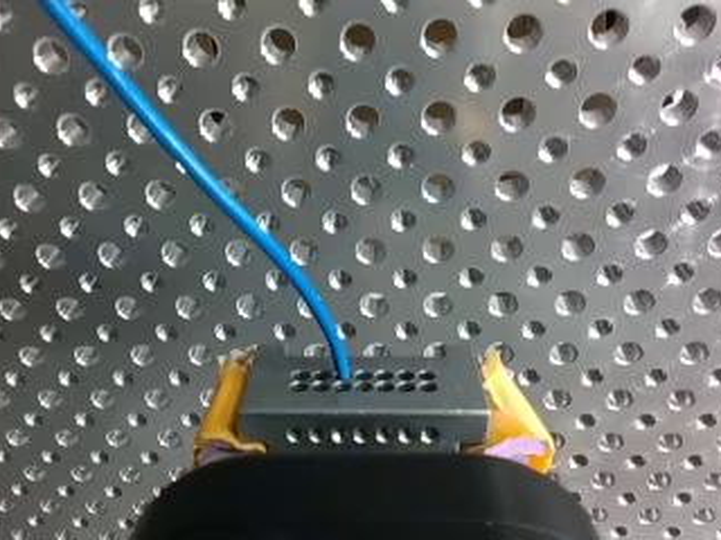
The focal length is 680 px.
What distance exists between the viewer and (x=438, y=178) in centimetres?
19.5

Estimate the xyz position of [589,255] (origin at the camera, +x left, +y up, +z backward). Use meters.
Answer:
(-0.067, 0.004, -0.201)

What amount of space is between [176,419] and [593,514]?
0.166m

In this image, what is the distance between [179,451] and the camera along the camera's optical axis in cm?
25.8

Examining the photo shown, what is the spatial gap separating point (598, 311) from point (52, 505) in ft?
0.768

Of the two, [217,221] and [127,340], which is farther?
[127,340]

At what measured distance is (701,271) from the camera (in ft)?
0.664

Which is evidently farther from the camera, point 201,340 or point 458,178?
point 201,340

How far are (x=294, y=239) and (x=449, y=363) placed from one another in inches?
3.63

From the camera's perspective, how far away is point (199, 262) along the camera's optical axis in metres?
0.210

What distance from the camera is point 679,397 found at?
0.234 metres

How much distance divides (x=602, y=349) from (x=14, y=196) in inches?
7.39

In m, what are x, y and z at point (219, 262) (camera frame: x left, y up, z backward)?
(0.044, 0.002, -0.210)

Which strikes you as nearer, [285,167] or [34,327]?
[285,167]

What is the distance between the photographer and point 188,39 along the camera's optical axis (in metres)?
0.173

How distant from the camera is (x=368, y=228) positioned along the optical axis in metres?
0.200

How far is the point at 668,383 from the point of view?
226 mm

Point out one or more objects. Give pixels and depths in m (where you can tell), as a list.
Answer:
- blue cable (208, 178)
- black connector (366, 403): 0.111 m
